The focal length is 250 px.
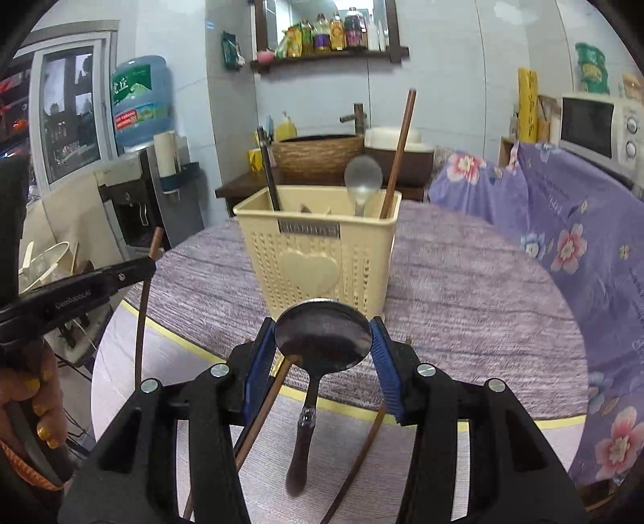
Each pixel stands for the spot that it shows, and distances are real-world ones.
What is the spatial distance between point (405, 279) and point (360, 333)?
0.271 metres

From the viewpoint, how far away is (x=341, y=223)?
18.1 cm

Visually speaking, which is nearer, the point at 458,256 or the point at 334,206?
the point at 334,206

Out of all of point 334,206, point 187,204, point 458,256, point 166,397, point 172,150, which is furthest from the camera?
point 187,204

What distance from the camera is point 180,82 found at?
0.725m

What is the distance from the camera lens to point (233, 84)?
2.876ft

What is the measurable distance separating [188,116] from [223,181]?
1.148 ft

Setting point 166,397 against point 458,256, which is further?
point 458,256

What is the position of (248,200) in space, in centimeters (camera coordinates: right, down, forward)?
(-7.3, -5.9, 23.3)

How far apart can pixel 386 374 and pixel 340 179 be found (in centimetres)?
82.2

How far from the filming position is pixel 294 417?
0.196 meters

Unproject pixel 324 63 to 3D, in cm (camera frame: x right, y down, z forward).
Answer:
(0.8, -95.7, 93.1)

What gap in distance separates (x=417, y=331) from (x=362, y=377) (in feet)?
0.294

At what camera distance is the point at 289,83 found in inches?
40.05

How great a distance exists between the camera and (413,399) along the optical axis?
66 millimetres

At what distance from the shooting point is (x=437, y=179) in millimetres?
727

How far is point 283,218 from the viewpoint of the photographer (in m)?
0.197
